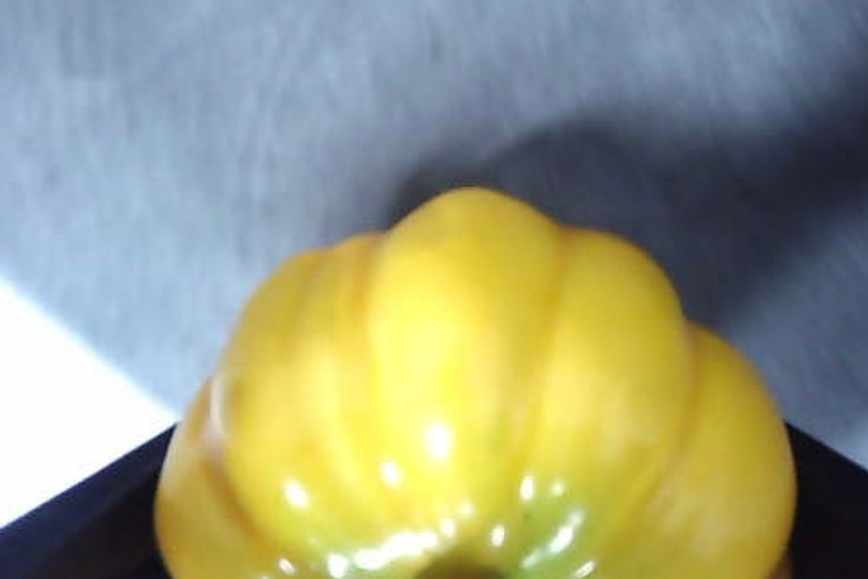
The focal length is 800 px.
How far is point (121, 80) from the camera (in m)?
0.13
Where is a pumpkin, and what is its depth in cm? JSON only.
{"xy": [480, 425], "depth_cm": 8.1}
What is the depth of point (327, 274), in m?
0.09
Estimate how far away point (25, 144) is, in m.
0.14
